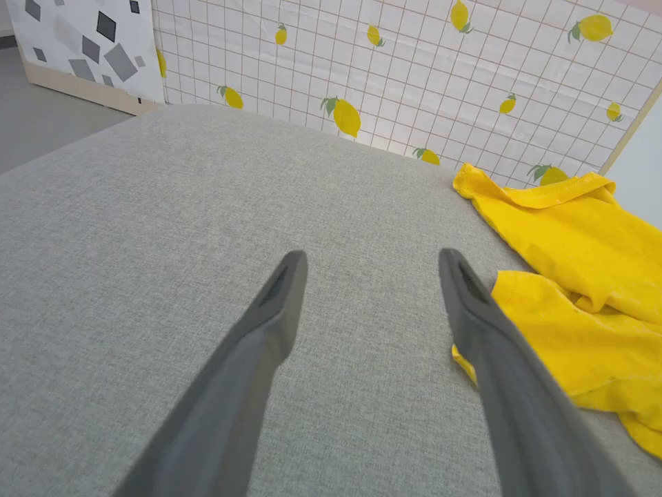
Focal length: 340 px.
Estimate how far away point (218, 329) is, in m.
0.189
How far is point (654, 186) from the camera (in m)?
0.999
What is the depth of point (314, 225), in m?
0.269
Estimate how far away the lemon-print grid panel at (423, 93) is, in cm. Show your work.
Real size ≈ 127.3 cm
Edges: (165, 93), (652, 93)
Apparent size = 652 - 165 = 487 px
Depth = focal length × real size / apparent size = 340 × 127.3 / 487 = 88.9 cm
